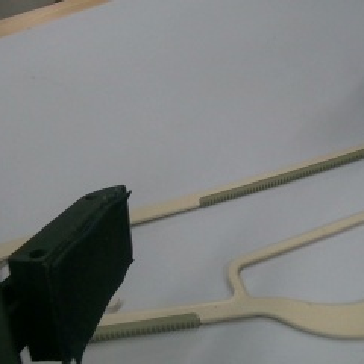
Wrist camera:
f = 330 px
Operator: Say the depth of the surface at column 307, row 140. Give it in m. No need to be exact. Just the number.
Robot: 0.26
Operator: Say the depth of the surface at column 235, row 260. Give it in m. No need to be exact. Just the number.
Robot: 0.19
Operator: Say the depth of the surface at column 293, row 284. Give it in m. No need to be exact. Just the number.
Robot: 0.18
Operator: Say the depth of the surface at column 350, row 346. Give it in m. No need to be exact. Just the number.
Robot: 0.16
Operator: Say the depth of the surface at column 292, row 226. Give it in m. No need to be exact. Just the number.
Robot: 0.21
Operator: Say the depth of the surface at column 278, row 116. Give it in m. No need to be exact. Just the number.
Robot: 0.28
